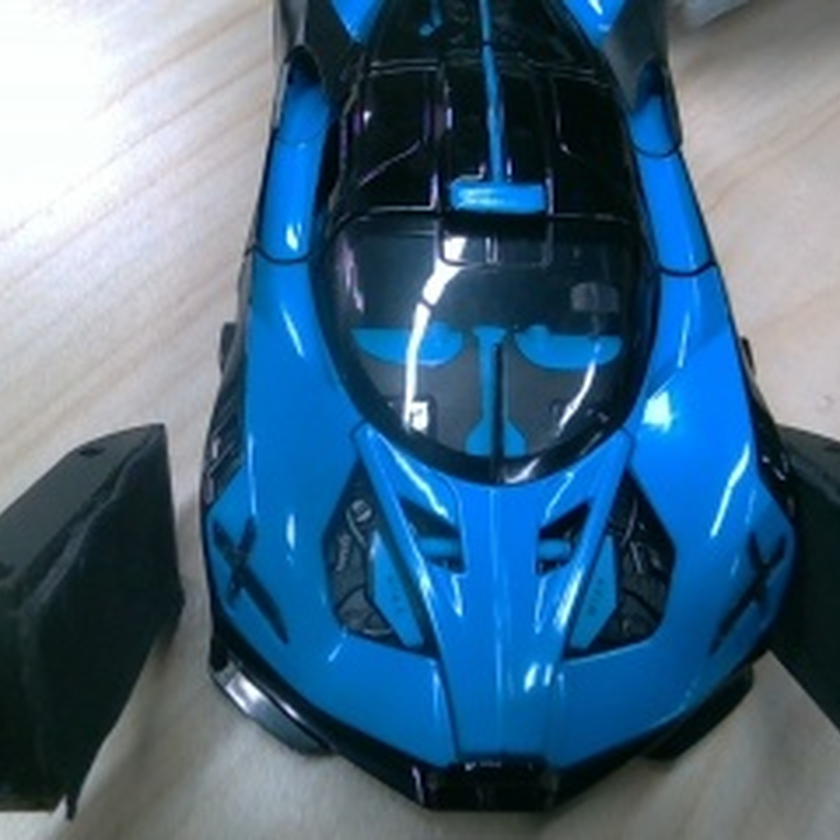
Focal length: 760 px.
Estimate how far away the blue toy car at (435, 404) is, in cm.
8.1
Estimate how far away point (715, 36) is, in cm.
16.5
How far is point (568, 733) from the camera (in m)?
0.08
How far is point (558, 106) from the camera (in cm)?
8.7
